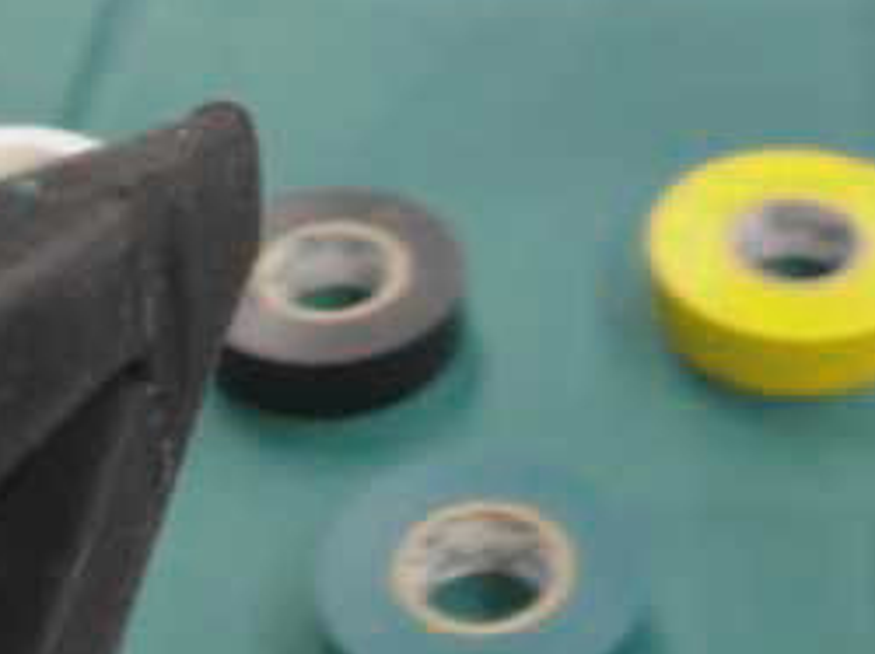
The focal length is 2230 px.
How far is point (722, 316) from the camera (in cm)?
55.2
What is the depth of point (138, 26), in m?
0.673
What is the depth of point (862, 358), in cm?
55.4
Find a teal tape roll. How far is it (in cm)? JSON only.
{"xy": [477, 578], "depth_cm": 50.5}
